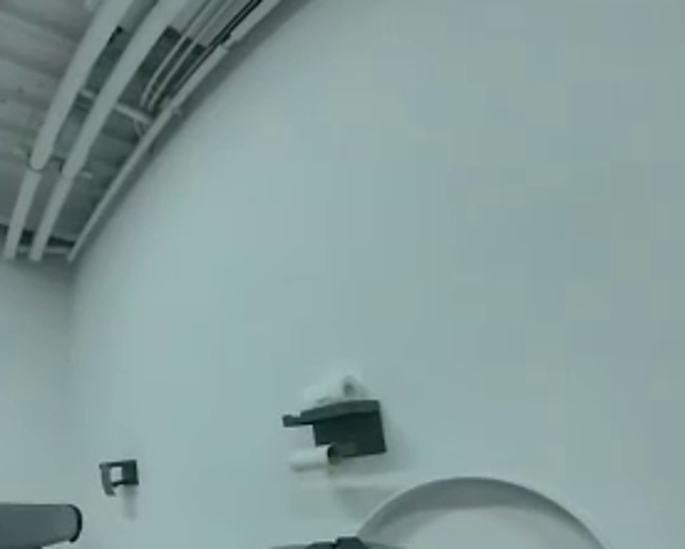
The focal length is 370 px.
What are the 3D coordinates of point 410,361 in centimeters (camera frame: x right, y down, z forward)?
(12.1, 15.0, 64.2)

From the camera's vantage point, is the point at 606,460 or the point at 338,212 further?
the point at 338,212

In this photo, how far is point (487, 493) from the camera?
1.087 feet

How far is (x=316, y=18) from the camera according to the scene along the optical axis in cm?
117.7

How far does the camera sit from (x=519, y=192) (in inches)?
23.76

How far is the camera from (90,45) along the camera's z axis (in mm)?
1246

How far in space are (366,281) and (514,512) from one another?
0.510 m

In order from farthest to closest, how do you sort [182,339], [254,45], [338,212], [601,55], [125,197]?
1. [125,197]
2. [254,45]
3. [182,339]
4. [338,212]
5. [601,55]

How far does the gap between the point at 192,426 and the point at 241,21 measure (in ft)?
4.780

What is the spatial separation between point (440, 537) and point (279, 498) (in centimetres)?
51.7

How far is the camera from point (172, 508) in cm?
98.5

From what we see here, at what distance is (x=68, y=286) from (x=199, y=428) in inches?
80.24

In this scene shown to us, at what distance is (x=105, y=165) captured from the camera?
79.76 inches

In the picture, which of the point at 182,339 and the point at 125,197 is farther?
the point at 125,197

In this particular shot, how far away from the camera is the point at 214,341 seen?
1.037 metres

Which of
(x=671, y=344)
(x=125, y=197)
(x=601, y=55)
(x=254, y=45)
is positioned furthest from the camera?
(x=125, y=197)

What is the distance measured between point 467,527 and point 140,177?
2.035m

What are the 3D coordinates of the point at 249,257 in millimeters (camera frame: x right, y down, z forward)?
(-254, -52, 1028)

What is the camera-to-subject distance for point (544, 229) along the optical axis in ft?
1.840

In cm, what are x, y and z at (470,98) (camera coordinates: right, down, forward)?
(24.6, -35.1, 71.6)

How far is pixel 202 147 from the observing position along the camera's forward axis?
1.418m

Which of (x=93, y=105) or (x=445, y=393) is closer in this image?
(x=445, y=393)

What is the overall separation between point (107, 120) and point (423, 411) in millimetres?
2118
